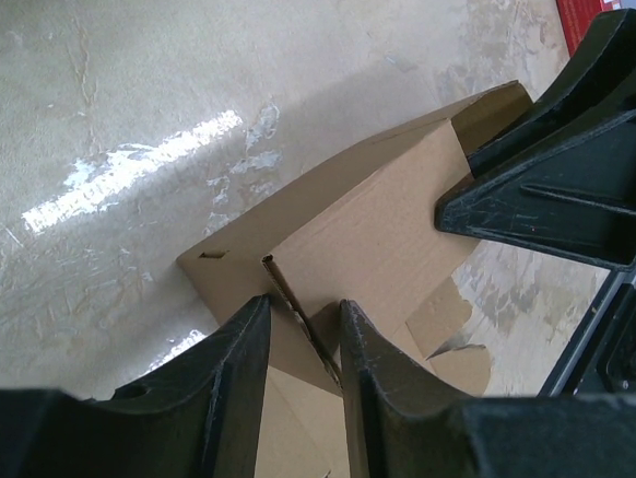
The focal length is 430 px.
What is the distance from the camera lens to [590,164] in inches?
6.48

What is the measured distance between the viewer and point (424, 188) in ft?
0.57

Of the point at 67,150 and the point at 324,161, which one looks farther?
the point at 324,161

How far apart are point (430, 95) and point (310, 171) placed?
0.13 metres

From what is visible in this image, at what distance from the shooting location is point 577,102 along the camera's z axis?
18.4cm

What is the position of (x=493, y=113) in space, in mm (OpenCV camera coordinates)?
(98, -70, 233)

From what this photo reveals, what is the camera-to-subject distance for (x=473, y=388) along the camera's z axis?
0.33 meters

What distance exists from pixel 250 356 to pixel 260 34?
205 millimetres

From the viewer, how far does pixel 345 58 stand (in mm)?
280

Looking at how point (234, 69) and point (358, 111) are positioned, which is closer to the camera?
point (234, 69)

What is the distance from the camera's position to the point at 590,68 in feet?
0.59

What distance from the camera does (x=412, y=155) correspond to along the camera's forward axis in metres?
0.17

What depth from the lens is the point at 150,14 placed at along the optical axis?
21.3 centimetres

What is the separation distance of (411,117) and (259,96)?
12.2 cm

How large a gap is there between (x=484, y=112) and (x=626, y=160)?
0.282 ft

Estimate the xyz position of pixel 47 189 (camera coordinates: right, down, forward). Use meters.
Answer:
(-0.118, -0.022, 0.187)

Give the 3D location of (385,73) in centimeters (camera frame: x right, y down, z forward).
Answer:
(4.8, -11.7, 29.9)

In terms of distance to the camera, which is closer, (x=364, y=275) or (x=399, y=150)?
(x=364, y=275)

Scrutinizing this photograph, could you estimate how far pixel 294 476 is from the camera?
24.6 centimetres

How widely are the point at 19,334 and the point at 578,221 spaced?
23.9 centimetres

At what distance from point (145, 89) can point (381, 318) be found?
0.16 m

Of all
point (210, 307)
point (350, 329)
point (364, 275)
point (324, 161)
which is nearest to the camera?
point (350, 329)

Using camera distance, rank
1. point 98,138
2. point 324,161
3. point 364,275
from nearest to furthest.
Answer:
point 364,275, point 98,138, point 324,161
